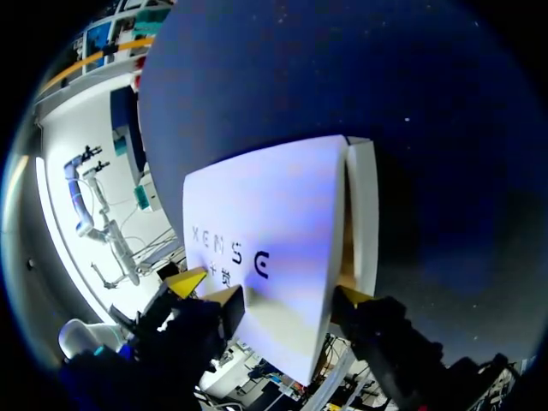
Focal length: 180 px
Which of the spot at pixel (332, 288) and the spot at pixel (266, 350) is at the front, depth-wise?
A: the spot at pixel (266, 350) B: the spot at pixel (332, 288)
B
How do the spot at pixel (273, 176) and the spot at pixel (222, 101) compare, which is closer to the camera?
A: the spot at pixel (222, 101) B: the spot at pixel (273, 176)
B
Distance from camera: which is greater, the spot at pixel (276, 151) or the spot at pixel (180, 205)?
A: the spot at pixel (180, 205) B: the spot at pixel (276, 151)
A
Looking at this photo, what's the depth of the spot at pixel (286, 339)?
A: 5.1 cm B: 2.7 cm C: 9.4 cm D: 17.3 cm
C
